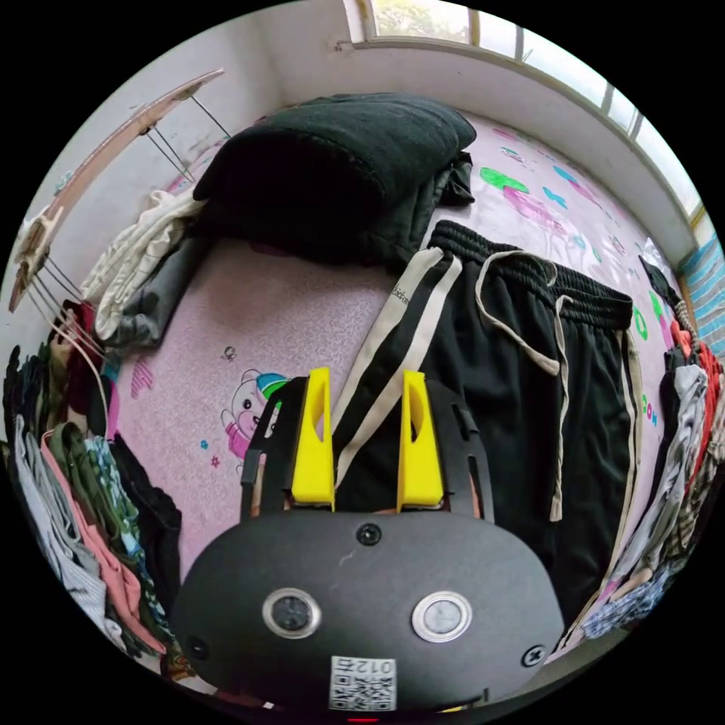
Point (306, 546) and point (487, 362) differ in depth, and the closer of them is point (306, 546).
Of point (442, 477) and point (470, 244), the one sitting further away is point (470, 244).
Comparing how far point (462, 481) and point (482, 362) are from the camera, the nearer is point (462, 481).
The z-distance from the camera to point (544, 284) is eight inches.
